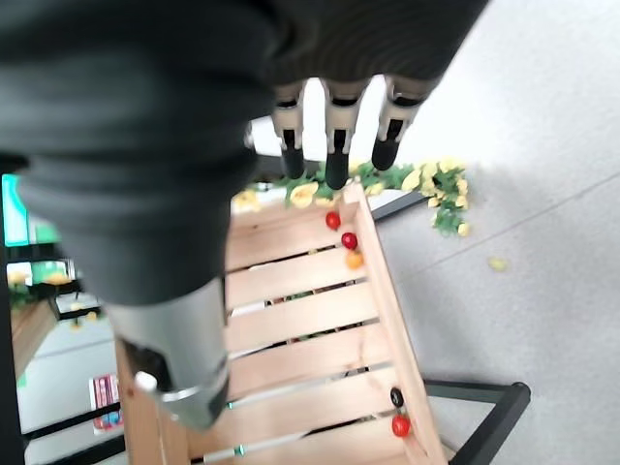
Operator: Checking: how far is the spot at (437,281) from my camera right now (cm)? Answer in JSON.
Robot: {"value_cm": 80.7}
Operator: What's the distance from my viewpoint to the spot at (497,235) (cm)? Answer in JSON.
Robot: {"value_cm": 68.5}
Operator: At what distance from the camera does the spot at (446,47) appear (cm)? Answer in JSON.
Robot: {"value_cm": 7.4}
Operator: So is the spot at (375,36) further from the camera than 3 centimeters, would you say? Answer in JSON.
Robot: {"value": true}
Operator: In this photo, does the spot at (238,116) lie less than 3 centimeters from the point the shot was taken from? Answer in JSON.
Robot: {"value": false}
